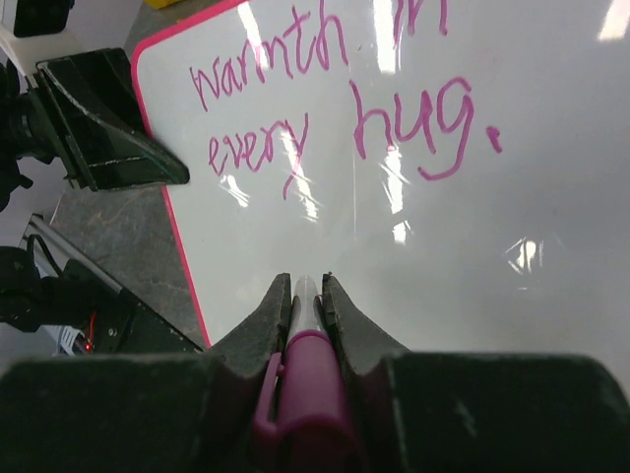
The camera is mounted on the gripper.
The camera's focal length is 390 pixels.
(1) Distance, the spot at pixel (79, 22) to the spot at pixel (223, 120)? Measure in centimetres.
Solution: I'd say 61.6 cm.
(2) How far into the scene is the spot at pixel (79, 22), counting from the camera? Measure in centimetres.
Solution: It's 66.6 cm away.
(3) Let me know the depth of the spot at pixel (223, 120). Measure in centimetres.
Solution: Somewhere near 25.6 cm.
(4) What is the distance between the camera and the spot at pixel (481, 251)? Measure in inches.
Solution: About 7.6 in from the camera.
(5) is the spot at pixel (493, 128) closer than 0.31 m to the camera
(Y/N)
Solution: Y.
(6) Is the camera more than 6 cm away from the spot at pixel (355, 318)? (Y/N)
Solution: Y.
